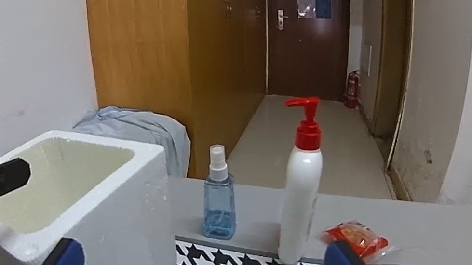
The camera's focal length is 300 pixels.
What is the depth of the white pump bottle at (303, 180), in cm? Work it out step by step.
True span ≈ 3.7 cm
Edges: (285, 179), (320, 181)
Span in pixels = √((320 - 285)² + (181 - 179)²) = 35 px
Distance = focal length × true span / span in pixels = 300 × 3.7 / 35 = 31.7 cm
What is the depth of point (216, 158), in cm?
35.3
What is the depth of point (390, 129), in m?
2.359
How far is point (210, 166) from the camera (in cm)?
36.2
